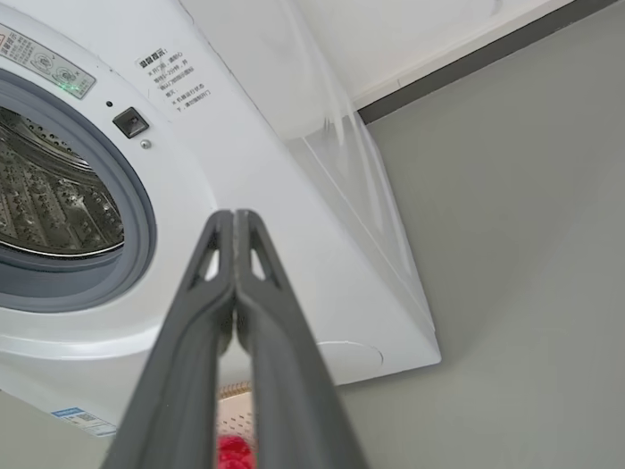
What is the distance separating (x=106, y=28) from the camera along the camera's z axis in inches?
10.27

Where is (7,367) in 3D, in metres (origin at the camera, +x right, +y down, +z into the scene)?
(-0.441, 0.198, 0.582)

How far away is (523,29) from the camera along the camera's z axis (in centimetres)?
89.1

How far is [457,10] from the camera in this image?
0.864m

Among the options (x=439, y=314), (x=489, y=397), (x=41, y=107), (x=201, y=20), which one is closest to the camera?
(x=201, y=20)

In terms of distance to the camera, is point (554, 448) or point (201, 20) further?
point (554, 448)

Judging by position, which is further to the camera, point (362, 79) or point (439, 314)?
point (362, 79)

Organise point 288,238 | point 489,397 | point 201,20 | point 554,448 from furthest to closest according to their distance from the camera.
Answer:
point 489,397
point 554,448
point 288,238
point 201,20

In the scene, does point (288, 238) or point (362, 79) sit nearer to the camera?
point (288, 238)

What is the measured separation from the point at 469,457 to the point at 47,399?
0.609 metres

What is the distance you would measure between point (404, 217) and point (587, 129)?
0.299m

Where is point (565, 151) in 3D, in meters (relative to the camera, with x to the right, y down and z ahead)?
(0.380, -0.129, 0.733)

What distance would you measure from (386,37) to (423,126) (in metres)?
0.194

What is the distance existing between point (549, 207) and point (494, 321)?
0.628 ft

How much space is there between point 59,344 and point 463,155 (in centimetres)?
72.9

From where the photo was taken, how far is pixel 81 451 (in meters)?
0.818

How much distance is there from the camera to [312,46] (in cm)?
70.6

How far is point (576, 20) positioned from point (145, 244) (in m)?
0.908

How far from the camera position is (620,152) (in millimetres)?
687

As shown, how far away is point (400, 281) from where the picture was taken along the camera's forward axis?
55.9cm

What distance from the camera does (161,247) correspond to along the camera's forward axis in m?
0.445

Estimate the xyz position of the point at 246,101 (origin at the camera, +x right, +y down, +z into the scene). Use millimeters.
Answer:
(-47, -98, 311)

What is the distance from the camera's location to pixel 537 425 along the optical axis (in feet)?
1.754
